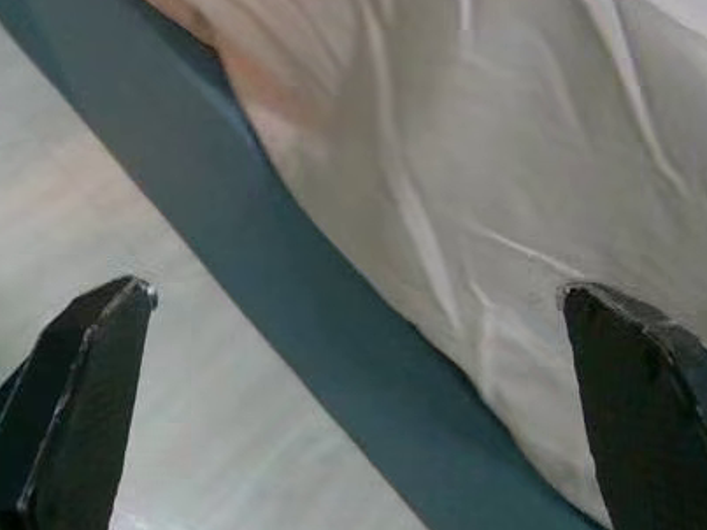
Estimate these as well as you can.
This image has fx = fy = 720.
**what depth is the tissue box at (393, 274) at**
The camera can't see the tissue box from here.

